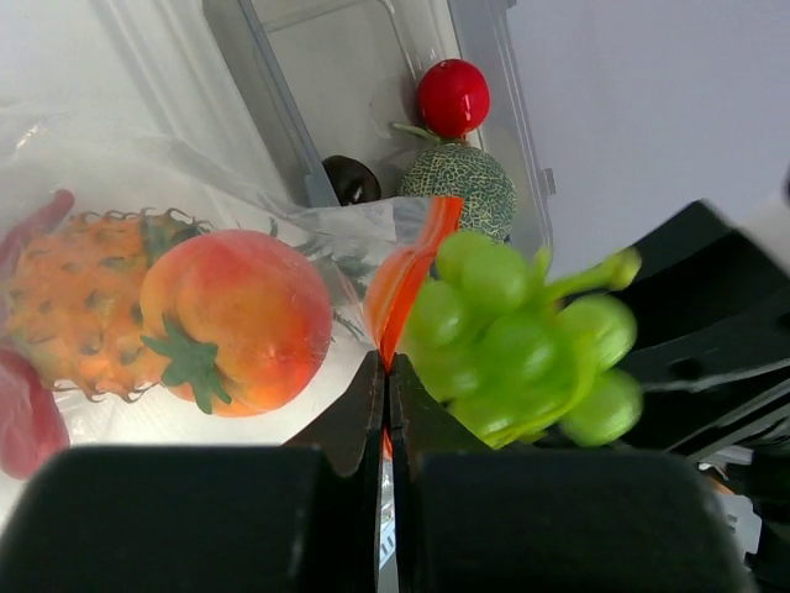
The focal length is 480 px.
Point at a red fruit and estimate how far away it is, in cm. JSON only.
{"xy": [453, 98], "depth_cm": 49.2}
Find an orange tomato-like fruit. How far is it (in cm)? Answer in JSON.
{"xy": [237, 308], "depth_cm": 22.4}
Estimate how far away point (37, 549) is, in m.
0.03
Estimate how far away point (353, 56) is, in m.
0.47
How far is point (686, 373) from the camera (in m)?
0.16
